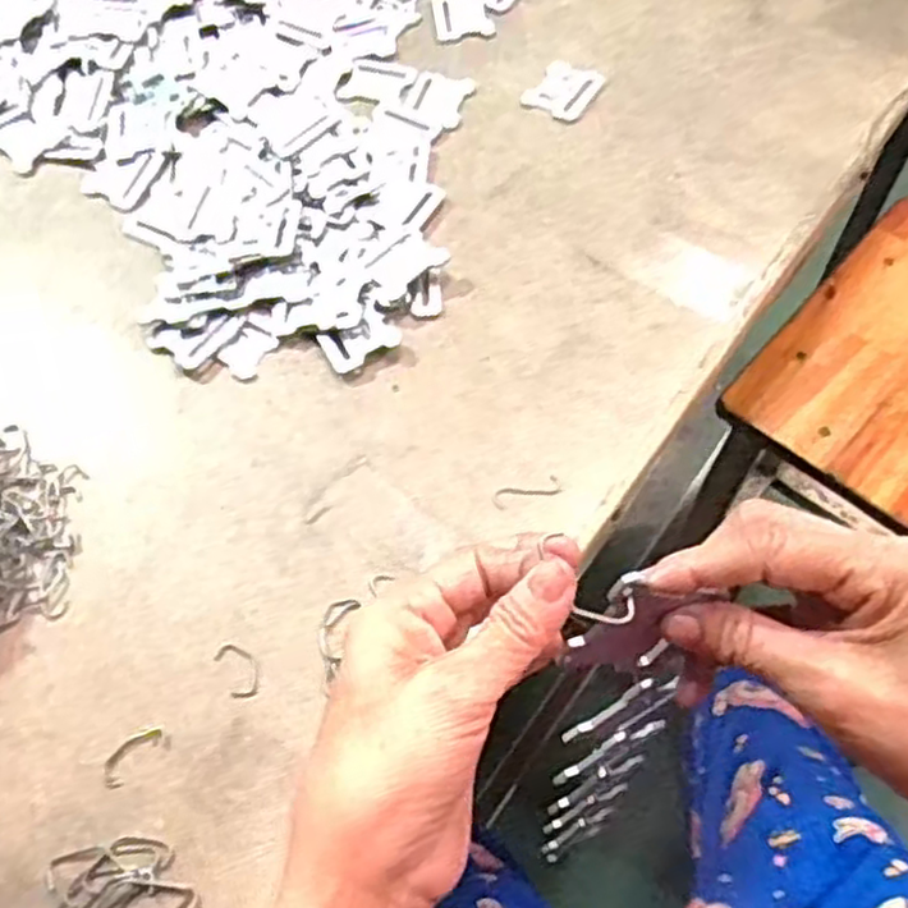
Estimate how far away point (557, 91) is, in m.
0.652
